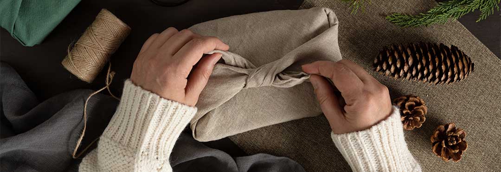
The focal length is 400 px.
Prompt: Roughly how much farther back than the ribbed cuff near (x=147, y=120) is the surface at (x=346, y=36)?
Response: approx. 8.5 cm

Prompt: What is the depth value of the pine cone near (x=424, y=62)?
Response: approx. 53.4 cm

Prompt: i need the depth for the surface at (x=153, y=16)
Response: approx. 60.1 cm

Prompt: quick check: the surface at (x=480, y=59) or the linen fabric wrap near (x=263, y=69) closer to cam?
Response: the linen fabric wrap near (x=263, y=69)

